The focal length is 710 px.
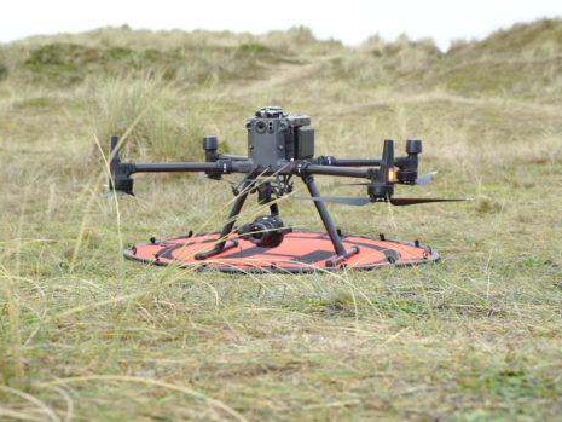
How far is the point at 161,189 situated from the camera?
261 inches

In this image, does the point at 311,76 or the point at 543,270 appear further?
the point at 311,76

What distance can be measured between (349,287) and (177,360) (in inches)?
45.8

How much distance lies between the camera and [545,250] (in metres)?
4.49

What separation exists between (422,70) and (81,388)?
1931 cm

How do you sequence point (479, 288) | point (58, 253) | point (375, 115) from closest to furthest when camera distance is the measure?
1. point (479, 288)
2. point (58, 253)
3. point (375, 115)

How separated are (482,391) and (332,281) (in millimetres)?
1635

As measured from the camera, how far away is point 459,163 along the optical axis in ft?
25.4

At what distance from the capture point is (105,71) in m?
19.1

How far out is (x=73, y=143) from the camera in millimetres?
7449

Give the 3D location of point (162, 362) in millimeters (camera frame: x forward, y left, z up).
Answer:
(1912, 323, -411)

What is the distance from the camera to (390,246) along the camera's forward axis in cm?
449

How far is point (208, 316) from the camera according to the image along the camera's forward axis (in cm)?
240

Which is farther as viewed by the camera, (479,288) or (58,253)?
(58,253)

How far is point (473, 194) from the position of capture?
265 inches

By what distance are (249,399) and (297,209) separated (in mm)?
4541

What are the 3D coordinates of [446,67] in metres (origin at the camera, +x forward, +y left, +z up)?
(19.99, -4.62, 4.02)

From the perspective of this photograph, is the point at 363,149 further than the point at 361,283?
Yes

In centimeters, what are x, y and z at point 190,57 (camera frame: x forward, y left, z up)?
(1992, 257, 435)

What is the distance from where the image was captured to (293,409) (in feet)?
5.29

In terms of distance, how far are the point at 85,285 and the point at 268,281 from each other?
94 cm

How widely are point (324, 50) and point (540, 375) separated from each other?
80.0 feet

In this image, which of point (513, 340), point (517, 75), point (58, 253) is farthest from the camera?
point (517, 75)
